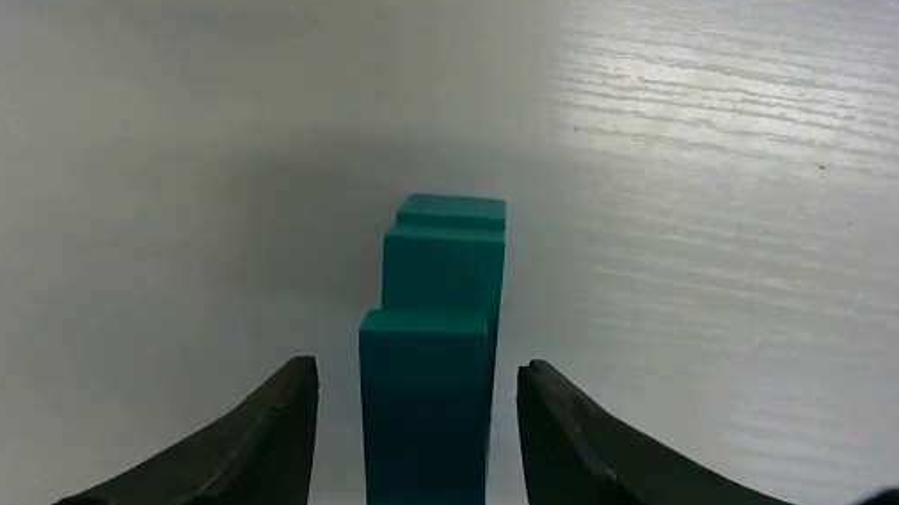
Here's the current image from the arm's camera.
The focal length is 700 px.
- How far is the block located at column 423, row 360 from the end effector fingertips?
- Estimated at 13 millimeters.
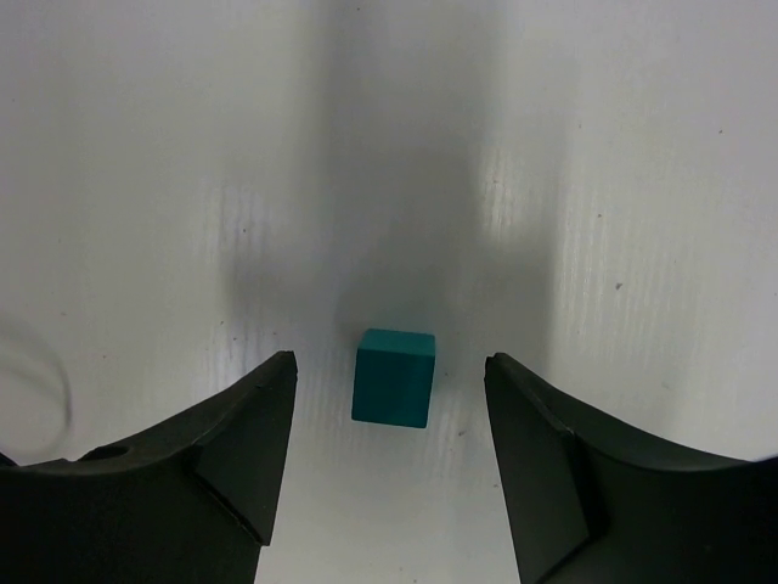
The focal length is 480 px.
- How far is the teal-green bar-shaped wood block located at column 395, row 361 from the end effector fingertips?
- Estimated at 3 millimeters.
